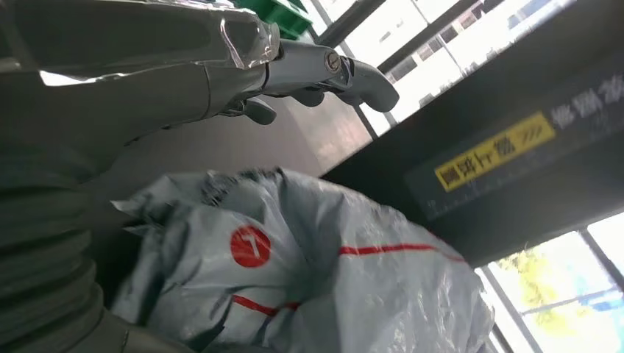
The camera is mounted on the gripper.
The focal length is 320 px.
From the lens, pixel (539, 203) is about 25cm away.
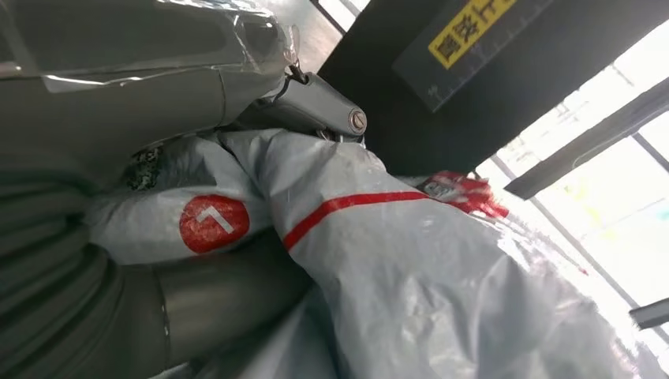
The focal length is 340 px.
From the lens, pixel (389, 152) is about 28cm away.
